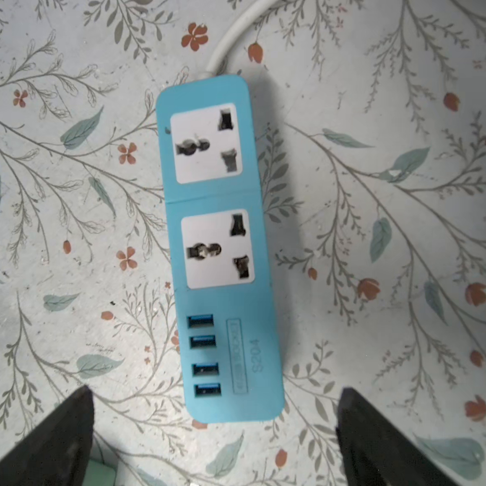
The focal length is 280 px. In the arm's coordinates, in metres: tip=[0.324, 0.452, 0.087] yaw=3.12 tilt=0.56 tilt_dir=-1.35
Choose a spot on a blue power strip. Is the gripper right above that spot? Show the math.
Blue power strip: pixel (209, 164)
Where the gripper would land: (226, 360)
Gap right in the image ~ -0.007 m
Gap up in the image ~ 0.091 m
Image right, in the arm's axes = (cos(yaw), sin(yaw)) = (cos(3.12), sin(3.12)) = (-1.000, 0.022)
Image up, in the arm's axes = (-sin(yaw), cos(yaw)) = (-0.022, -1.000)
Move = gap right * image right + gap up * image up = -0.007 * (-1.000, 0.022) + 0.091 * (-0.022, -1.000) = (0.005, -0.091) m
Goal = tip + move = (0.324, 0.452) + (0.005, -0.091) = (0.329, 0.361) m
Length of the move = sqrt(0.005**2 + (-0.091)**2) = 0.091 m
Lined up (within 0.02 m)? 0.091 >= 0.02, so no
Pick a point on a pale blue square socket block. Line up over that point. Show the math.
Pale blue square socket block: pixel (240, 304)
Where the gripper would land: (226, 360)
Gap right in the image ~ 0.007 m
Gap up in the image ~ 0.026 m
Image right, in the arm's axes = (cos(yaw), sin(yaw)) = (cos(3.12), sin(3.12)) = (-1.000, 0.022)
Image up, in the arm's axes = (-sin(yaw), cos(yaw)) = (-0.022, -1.000)
Move = gap right * image right + gap up * image up = 0.007 * (-1.000, 0.022) + 0.026 * (-0.022, -1.000) = (-0.008, -0.026) m
Goal = tip + move = (0.324, 0.452) + (-0.008, -0.026) = (0.316, 0.426) m
Length of the move = sqrt((-0.008)**2 + (-0.026)**2) = 0.027 m
Already lined up (within 0.02 m)? 0.027 >= 0.02, so no
